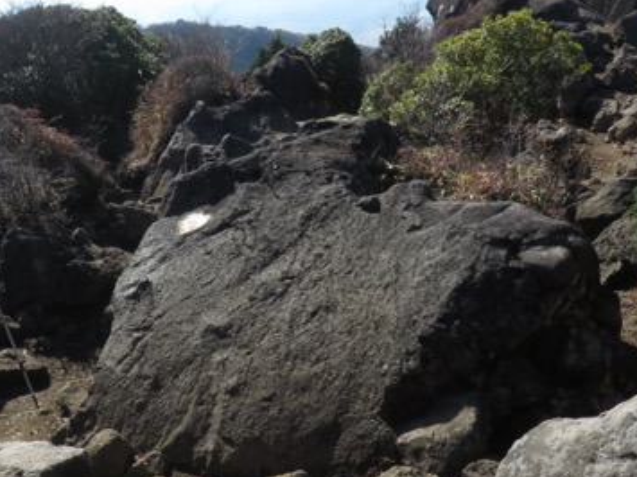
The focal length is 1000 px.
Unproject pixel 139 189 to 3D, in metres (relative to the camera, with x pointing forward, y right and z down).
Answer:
(13.13, -2.33, -0.63)

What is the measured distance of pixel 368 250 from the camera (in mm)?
6821

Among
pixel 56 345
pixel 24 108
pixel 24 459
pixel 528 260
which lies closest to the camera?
pixel 24 459

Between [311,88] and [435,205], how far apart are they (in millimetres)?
7778

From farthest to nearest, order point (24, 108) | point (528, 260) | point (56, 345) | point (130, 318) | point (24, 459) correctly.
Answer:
point (24, 108), point (56, 345), point (130, 318), point (528, 260), point (24, 459)

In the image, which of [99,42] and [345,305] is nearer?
[345,305]

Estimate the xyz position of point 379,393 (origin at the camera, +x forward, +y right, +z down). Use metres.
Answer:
(5.91, 0.36, 0.93)

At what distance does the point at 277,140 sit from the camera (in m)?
8.82

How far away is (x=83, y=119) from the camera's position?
15.6m

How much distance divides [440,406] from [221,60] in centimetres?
1096

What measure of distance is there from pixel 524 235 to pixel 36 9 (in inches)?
525

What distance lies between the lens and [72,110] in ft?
51.5

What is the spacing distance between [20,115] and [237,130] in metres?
3.44

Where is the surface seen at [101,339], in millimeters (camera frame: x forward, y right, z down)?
(9123, -1979, 929)

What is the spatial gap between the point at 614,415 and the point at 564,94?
993cm

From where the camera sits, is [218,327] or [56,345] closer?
[218,327]

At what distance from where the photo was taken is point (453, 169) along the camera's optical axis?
1013 cm

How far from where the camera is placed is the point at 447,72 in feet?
40.6

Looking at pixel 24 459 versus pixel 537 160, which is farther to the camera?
pixel 537 160

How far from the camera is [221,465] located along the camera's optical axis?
6152 mm

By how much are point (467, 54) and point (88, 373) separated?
6.50 m

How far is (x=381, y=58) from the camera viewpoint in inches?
836

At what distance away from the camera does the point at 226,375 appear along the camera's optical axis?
6540 millimetres
